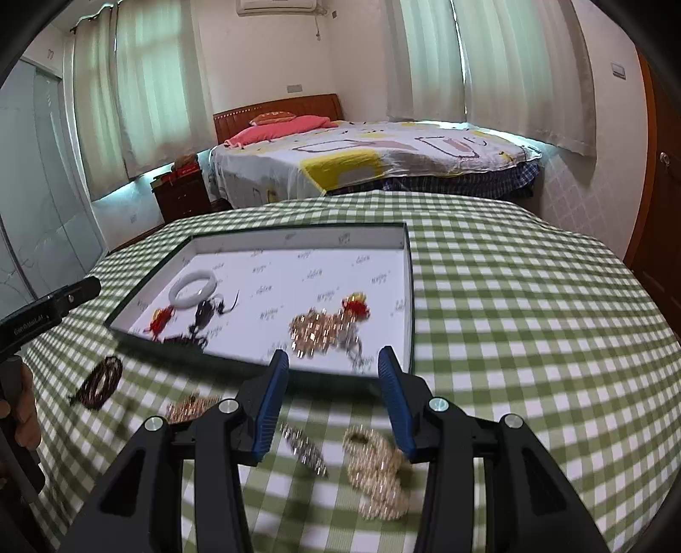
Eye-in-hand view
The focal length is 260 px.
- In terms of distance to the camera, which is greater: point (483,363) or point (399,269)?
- Point (399,269).
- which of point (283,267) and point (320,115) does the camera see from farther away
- Point (320,115).
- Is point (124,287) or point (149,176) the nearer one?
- Point (124,287).
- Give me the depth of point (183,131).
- 68.7 in.
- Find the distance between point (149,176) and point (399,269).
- 101.2 in.
